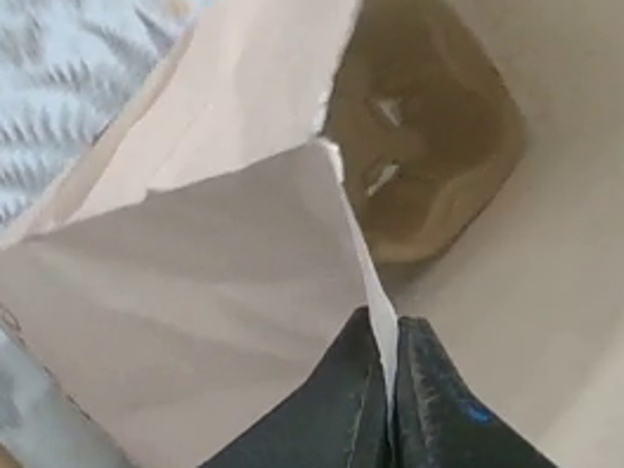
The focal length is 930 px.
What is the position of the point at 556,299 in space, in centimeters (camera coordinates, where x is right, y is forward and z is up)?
(7.6, 28.2, -2.0)

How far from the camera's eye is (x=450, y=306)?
321mm

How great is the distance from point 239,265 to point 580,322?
5.63 inches

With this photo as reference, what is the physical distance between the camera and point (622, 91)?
0.987 ft

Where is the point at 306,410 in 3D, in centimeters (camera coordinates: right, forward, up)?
(0.0, 10.1, -1.9)

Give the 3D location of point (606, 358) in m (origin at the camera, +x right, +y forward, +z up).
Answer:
(0.081, 0.248, -0.034)

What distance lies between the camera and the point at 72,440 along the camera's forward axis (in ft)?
1.279

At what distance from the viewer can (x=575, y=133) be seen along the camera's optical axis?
324 mm

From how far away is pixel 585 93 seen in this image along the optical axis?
31.3cm

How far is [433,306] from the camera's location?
0.329 m

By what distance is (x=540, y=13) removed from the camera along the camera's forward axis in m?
0.302

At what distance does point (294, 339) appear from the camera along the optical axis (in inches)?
6.20

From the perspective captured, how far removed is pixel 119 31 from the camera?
0.454 m
